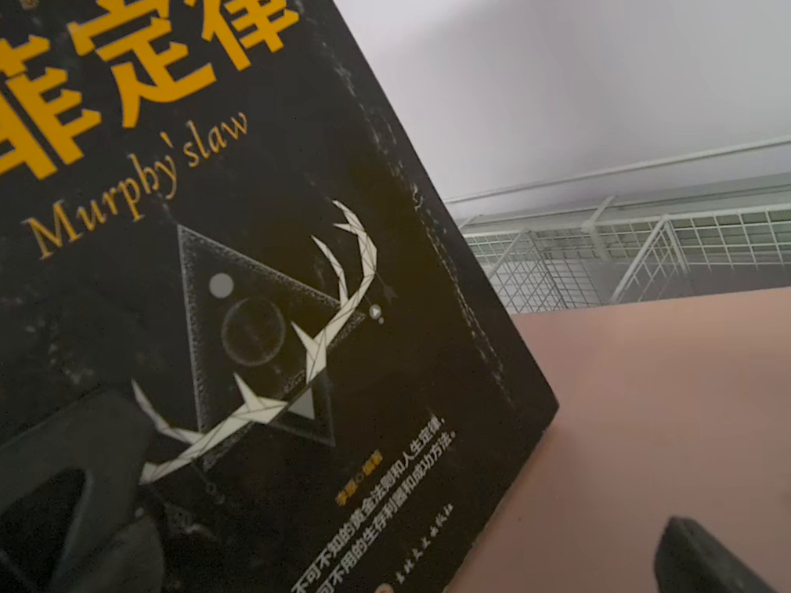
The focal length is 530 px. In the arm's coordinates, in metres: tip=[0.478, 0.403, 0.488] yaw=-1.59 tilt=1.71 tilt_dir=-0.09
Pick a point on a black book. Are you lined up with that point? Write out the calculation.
Black book: pixel (12, 162)
Where the gripper would land if lowered straight down: below the image
Offset right in the image ≈ -0.052 m
Offset up in the image ≈ 0.047 m
Image right, in the arm's axes = (cos(yaw), sin(yaw)) = (cos(-1.59), sin(-1.59)) = (-0.019, -1.000)
Image up, in the arm's axes = (-sin(yaw), cos(yaw)) = (1.000, -0.019)
Move = offset right × image right + offset up × image up = -0.052 × (-0.019, -1.000) + 0.047 × (1.000, -0.019) = (0.048, 0.051) m
New position = tip + move = (0.478, 0.403) + (0.048, 0.051) = (0.526, 0.454) m
Distance to move = √(0.048² + 0.051²) = 0.070 m
Lined up (within 0.02 m)? 0.070 ≥ 0.02, so no
